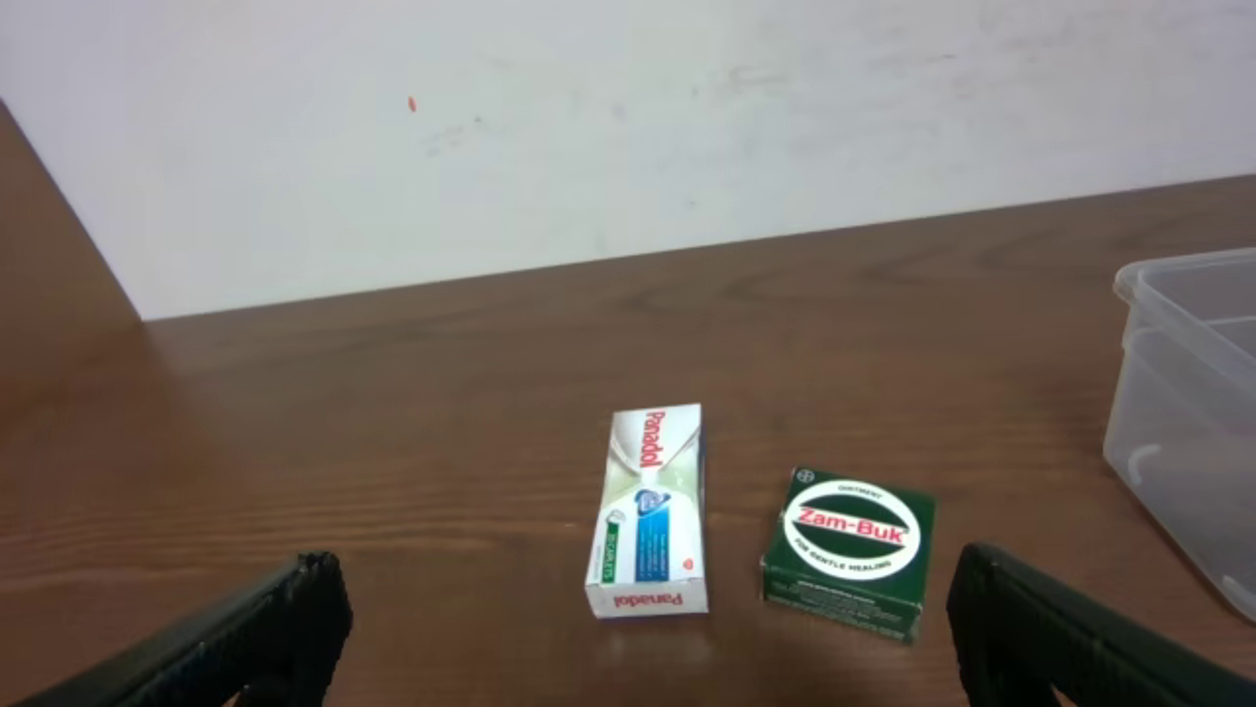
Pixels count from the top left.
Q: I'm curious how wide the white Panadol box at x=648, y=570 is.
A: 4.7 cm
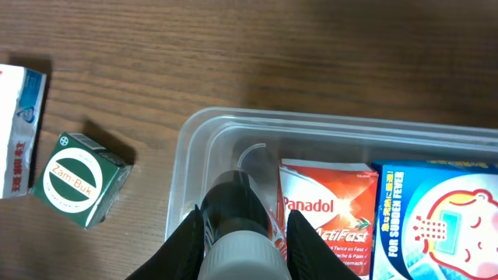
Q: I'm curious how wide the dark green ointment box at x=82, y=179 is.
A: 6.5 cm
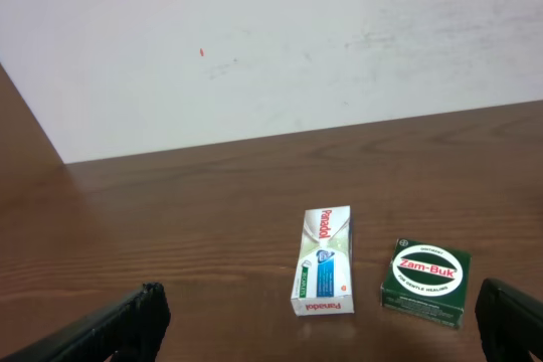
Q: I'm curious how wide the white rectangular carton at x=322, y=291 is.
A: 4.7 cm
